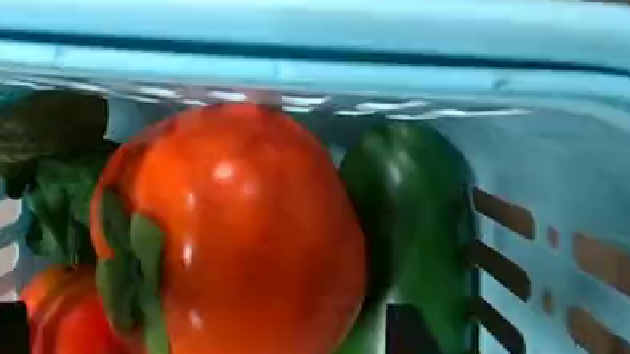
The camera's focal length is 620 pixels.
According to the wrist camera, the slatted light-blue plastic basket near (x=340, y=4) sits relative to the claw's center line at 7 centimeters up.
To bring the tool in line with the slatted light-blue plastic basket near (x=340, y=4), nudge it right.
